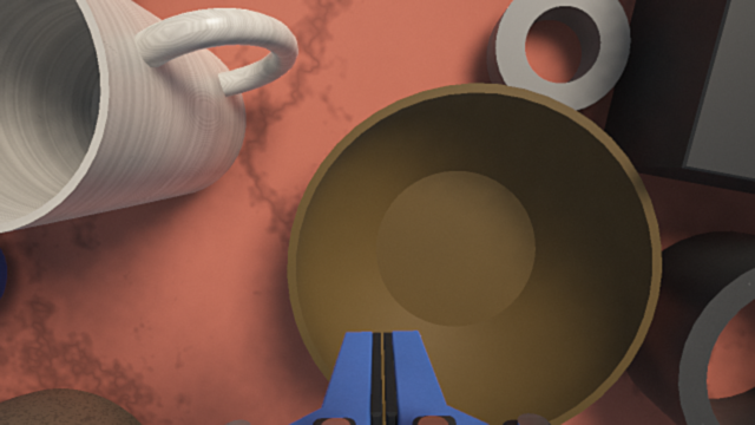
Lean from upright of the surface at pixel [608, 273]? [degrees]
32°.
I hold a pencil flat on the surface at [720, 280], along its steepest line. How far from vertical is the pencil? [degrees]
0°.
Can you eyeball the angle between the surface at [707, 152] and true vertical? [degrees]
90°.
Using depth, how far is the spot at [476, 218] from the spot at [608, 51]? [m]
0.092 m.
